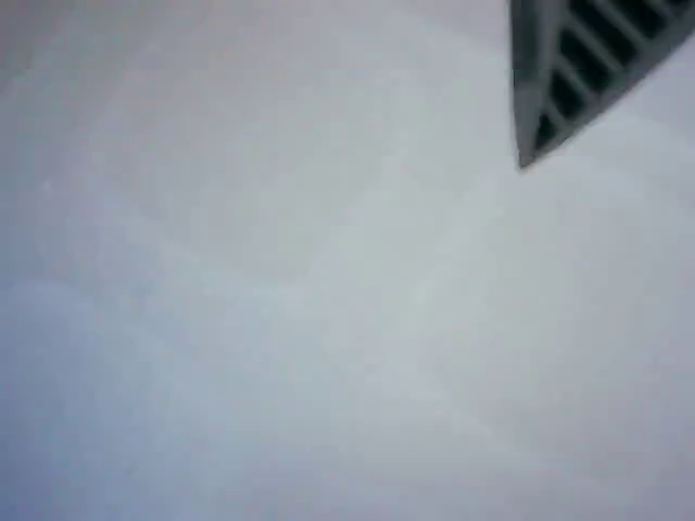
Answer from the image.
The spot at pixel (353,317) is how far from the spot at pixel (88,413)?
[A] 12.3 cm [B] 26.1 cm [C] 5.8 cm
[A] 12.3 cm
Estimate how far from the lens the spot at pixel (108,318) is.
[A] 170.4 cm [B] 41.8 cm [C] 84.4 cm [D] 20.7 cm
[D] 20.7 cm
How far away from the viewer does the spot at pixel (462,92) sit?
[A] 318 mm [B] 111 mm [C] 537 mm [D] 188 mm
[D] 188 mm
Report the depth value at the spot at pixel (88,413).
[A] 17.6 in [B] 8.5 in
[B] 8.5 in
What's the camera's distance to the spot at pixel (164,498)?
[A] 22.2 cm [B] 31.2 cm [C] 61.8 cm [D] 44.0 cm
[A] 22.2 cm
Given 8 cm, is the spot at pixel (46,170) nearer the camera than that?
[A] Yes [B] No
[B] No
